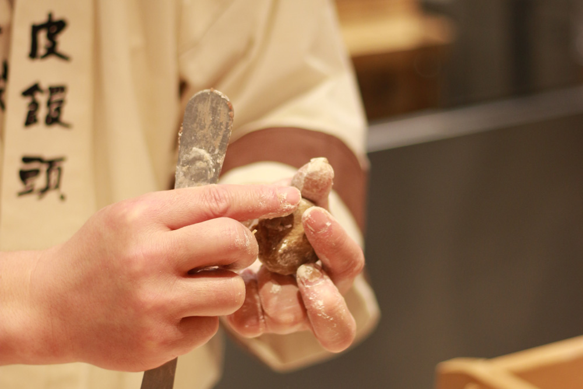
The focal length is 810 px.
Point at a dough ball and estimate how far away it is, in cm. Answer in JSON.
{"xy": [284, 242], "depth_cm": 41.7}
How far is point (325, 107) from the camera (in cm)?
57.6
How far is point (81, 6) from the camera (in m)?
0.494
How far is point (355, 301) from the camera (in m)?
0.552
